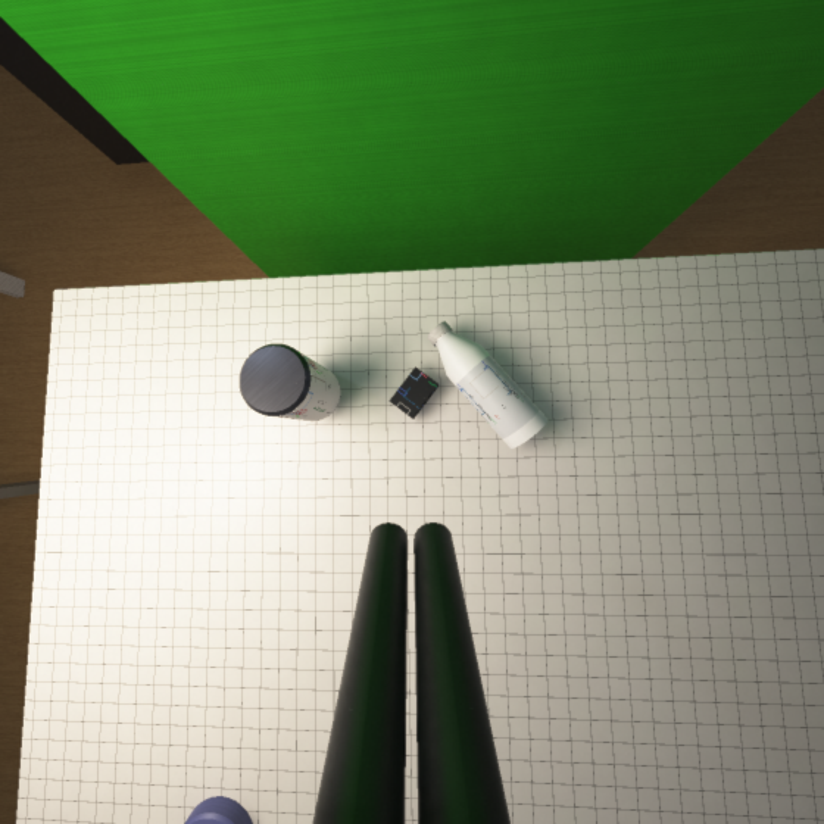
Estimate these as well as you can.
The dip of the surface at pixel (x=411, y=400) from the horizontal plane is 1 degree.
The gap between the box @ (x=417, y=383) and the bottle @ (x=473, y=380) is 0.014 metres.
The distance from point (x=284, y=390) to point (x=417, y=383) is 0.154 metres.
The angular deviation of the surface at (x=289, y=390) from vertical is 90 degrees.
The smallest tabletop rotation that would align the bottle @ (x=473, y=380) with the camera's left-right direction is 50 degrees.
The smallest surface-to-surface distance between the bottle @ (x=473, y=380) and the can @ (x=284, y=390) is 0.127 metres.
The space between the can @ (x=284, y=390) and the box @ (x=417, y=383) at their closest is 0.067 metres.
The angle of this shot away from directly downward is 6 degrees.
